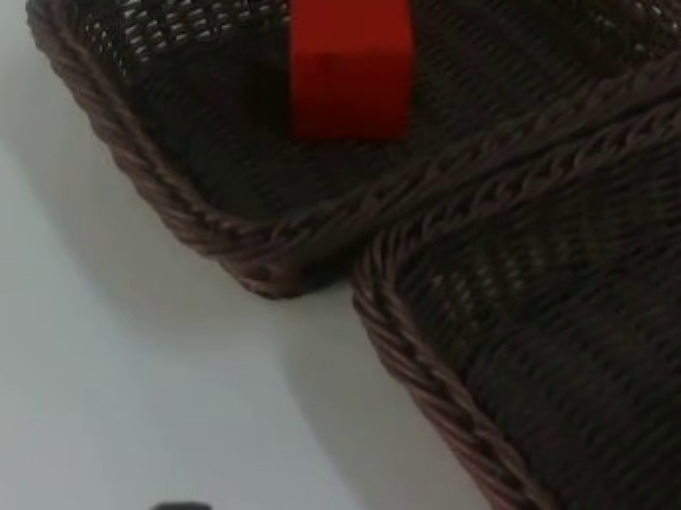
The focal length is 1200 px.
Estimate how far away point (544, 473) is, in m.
0.422
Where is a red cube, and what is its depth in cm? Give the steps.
Position in the image: (350, 24)
Edge pixels: (291, 57), (413, 57)
Size in the image = 413 − 291 = 122 px
Actual size ≈ 4.9 cm
Distance from the camera = focal length × actual size ÷ size in the image = 1200 × 4.9 ÷ 122 = 48.2 cm
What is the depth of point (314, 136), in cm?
51.7
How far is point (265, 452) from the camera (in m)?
0.442
